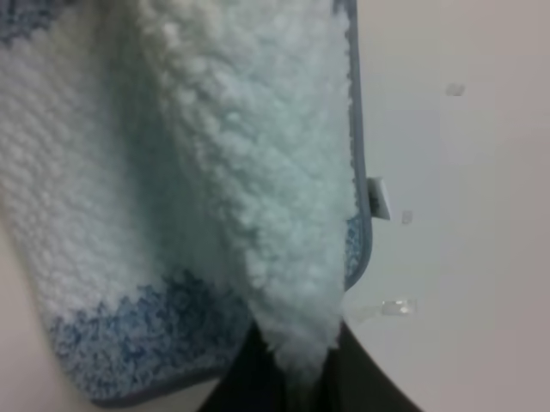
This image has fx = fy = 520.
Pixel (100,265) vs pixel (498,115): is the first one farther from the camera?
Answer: No
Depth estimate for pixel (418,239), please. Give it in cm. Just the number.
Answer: 27.7
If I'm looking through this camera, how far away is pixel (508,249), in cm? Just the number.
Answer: 29.7
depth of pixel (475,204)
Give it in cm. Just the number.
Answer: 28.3
